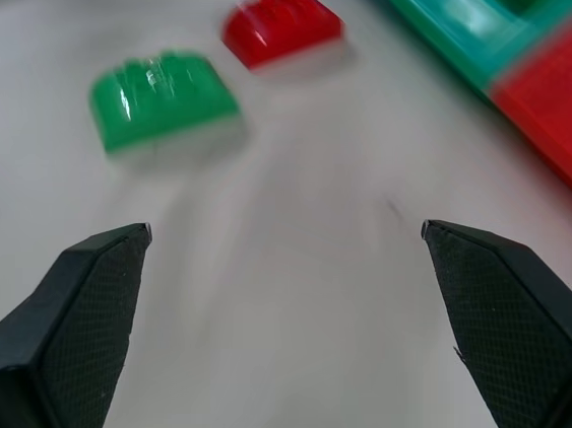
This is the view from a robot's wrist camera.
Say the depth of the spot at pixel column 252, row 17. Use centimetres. Approximately 20.7 cm.
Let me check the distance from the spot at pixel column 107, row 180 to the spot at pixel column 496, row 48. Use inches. Looks like 6.8 in.
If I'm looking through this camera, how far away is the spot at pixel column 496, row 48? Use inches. Somewhere near 6.7 in.
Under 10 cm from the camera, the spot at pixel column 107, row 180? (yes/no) No.
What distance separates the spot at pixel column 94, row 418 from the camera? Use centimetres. 6.9 cm or so.
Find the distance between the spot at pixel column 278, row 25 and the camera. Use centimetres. Somewhere near 20.5 cm.
